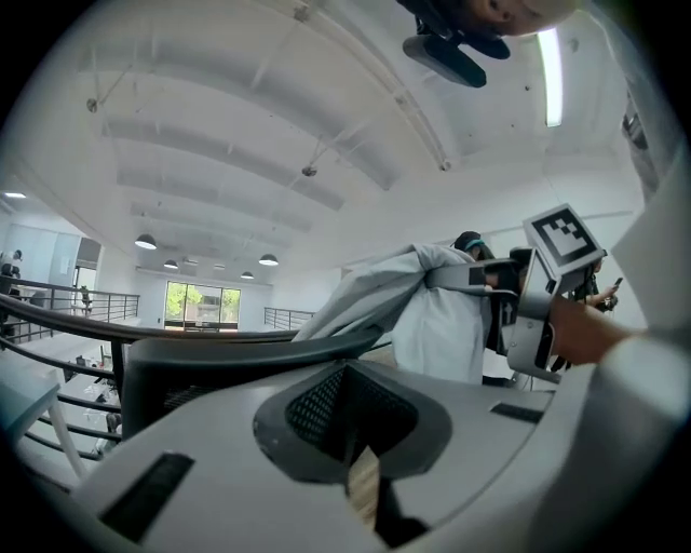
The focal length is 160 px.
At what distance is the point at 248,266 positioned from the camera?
607.8 centimetres

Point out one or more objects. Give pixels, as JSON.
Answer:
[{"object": "garment", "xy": [438, 320]}]

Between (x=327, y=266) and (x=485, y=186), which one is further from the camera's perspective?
(x=327, y=266)

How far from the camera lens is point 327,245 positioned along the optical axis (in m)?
4.572

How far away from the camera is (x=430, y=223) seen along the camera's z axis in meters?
2.589

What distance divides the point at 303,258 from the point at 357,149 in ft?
12.167

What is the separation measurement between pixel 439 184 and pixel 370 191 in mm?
1540

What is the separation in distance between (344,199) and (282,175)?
1581mm

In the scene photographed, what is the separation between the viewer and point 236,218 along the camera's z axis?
3.988 metres

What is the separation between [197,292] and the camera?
15.720 ft

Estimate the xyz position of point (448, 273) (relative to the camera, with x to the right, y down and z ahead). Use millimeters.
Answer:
(116, -3, 168)

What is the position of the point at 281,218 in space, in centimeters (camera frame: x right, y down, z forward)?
(-187.2, -166.9, 434.4)

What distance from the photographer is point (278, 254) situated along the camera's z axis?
6.084m

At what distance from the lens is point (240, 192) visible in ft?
10.598

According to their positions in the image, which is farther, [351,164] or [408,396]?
[351,164]

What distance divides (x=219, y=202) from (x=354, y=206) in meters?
3.468

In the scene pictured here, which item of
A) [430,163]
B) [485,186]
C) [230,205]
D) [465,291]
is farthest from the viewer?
[230,205]

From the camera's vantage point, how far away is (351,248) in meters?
3.921
